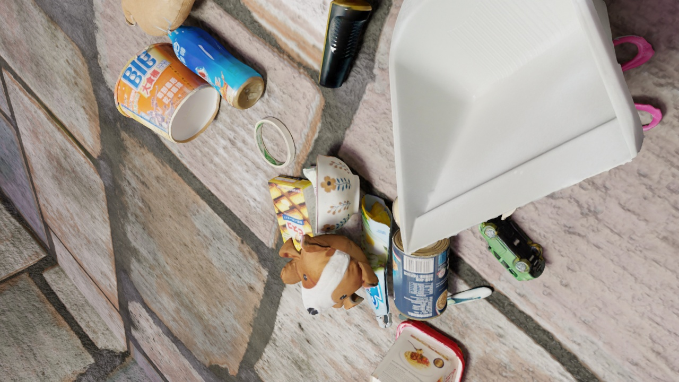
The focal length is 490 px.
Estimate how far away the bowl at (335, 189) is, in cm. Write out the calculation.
Edge pixels: (331, 156), (331, 232)
Real span ≈ 11.0 cm
Apparent span = 232 - 156 = 76 px
Distance = focal length * real span / apparent span = 490 * 11.0 / 76 = 70.9 cm
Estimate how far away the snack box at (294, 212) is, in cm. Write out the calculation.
Edge pixels: (282, 175), (299, 250)
Real span ≈ 13.2 cm
Apparent span = sqrt((299 - 282)^2 + (250 - 175)^2) = 77 px
Distance = focal length * real span / apparent span = 490 * 13.2 / 77 = 84.0 cm
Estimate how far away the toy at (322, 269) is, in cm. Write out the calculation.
Edge pixels: (280, 276), (377, 277)
Real span ≈ 14.0 cm
Apparent span = sqrt((377 - 280)^2 + (277 - 276)^2) = 97 px
Distance = focal length * real span / apparent span = 490 * 14.0 / 97 = 70.7 cm
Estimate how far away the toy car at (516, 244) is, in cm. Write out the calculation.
Edge pixels: (488, 220), (540, 275)
Real span ≈ 8.7 cm
Apparent span = sqrt((540 - 488)^2 + (275 - 220)^2) = 76 px
Distance = focal length * real span / apparent span = 490 * 8.7 / 76 = 56.1 cm
